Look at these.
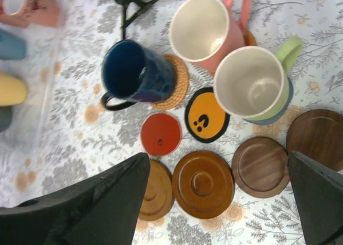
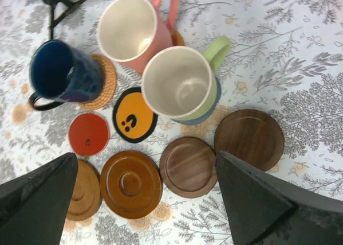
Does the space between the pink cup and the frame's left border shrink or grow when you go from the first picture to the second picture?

shrink

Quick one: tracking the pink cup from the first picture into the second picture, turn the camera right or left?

left

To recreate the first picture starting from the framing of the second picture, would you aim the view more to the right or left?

left

